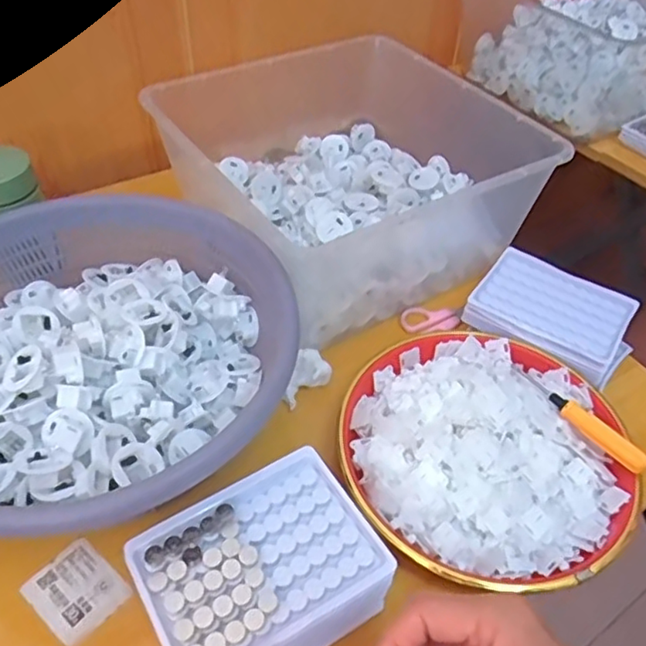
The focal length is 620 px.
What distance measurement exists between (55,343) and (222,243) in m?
0.150

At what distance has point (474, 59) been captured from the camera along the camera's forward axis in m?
0.921

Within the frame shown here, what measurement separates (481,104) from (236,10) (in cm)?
31.0

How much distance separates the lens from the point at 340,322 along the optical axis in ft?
1.798

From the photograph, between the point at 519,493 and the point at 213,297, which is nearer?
the point at 519,493

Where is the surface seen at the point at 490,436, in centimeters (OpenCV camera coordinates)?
(12.3, 8.4, 45.3)

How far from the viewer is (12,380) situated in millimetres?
405

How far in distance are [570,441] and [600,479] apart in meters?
0.033

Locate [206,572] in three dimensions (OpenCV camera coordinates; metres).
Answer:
(-0.065, 0.140, 0.347)

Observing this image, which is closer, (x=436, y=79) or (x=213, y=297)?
(x=213, y=297)

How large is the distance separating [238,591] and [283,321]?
0.181 metres

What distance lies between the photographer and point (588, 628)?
0.948 meters

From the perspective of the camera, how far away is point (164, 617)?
1.091 feet

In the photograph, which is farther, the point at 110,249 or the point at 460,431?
the point at 110,249

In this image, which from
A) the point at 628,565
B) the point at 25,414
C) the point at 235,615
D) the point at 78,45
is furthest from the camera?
the point at 628,565

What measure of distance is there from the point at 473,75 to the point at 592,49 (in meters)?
0.165

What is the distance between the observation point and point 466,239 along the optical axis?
2.036ft

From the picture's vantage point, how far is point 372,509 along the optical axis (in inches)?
16.67

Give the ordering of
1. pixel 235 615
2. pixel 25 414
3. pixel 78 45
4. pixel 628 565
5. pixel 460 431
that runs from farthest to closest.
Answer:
pixel 628 565 → pixel 78 45 → pixel 460 431 → pixel 25 414 → pixel 235 615

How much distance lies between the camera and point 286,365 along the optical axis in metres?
0.404

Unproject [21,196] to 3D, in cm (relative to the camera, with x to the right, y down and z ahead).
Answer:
(-27.3, -11.4, 55.8)

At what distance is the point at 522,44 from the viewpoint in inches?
34.31

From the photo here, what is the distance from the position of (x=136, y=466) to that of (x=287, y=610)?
0.131 meters
